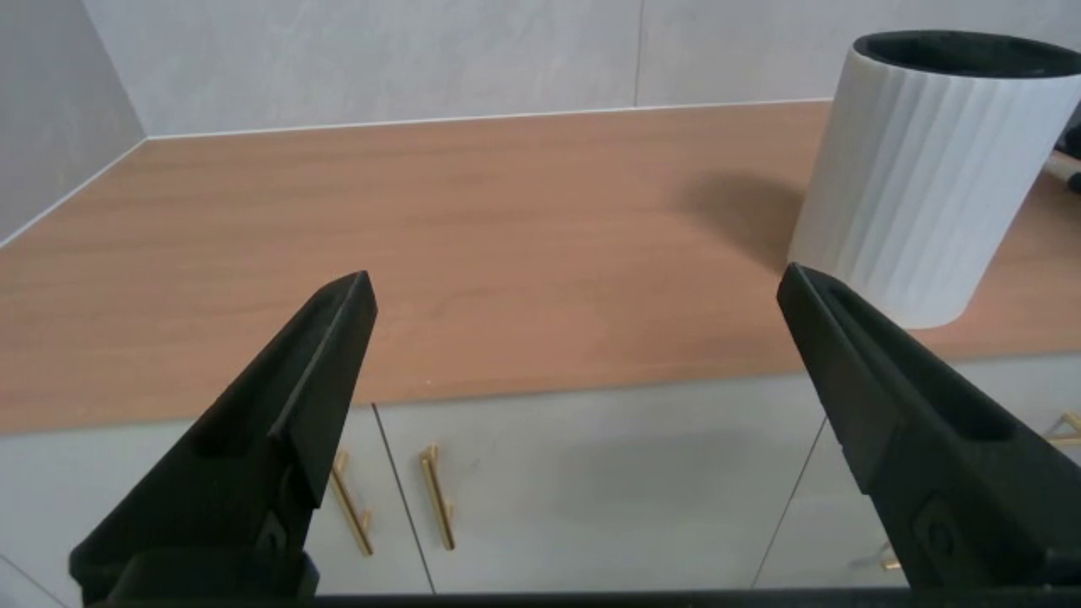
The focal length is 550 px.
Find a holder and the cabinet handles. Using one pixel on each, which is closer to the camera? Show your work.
Holder: pixel (929, 169), depth ≈ 38.0 cm
Cabinet handles: pixel (436, 497), depth ≈ 48.7 cm
Comparison: 38.0 < 48.7
Closer: holder
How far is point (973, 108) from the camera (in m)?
0.350
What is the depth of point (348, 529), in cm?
54.4
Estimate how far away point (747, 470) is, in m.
0.548
